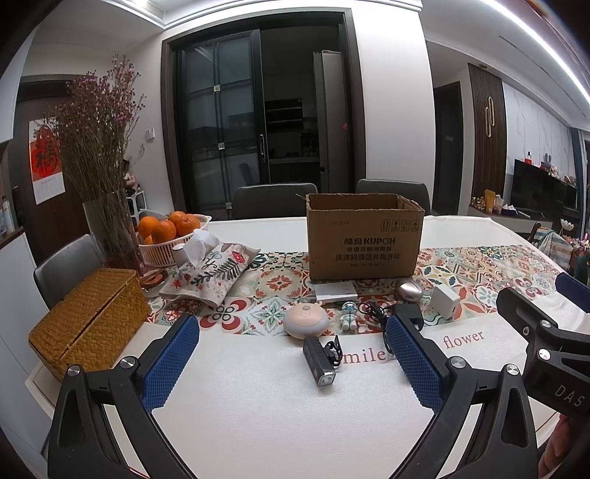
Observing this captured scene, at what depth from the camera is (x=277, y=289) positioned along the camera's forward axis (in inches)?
17.59

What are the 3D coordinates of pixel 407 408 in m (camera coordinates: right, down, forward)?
(0.138, 0.190, 0.198)

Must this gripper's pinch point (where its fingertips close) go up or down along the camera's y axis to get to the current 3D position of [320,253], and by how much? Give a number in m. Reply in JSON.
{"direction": "up", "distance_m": 0.029}

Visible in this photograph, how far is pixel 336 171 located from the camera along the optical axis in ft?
5.713

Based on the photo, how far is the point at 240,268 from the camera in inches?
18.82

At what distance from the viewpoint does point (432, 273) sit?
17.74 inches

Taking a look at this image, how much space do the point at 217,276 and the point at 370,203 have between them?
1.250 feet

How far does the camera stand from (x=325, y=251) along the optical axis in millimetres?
425

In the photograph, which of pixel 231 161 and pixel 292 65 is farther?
pixel 292 65

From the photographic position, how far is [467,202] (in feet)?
7.486

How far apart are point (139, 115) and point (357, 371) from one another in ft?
7.261

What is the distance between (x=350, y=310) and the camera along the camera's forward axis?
1.127ft

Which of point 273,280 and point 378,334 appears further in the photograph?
point 273,280

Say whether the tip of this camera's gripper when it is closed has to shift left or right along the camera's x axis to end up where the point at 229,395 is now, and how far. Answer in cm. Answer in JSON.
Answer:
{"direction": "left", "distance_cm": 8.1}

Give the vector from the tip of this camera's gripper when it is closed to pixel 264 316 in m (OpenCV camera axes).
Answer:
(-0.049, 0.079, 0.247)

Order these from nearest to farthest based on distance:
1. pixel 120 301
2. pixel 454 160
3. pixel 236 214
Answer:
pixel 120 301 < pixel 236 214 < pixel 454 160

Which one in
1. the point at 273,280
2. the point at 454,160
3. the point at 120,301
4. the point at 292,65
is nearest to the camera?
the point at 120,301

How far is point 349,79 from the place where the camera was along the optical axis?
4.164 feet

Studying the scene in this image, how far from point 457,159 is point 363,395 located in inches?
135.89

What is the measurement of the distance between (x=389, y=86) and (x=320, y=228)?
1529 millimetres

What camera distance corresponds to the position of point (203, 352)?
0.306 meters

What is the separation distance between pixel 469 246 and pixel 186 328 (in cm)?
75.2

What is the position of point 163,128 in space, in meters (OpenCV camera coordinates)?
(-1.040, -0.990, 1.415)

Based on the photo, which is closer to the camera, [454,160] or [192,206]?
[192,206]

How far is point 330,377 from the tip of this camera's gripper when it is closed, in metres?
0.169

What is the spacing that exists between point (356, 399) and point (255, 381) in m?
0.132

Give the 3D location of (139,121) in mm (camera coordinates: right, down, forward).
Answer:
(-1305, -1107, 1375)
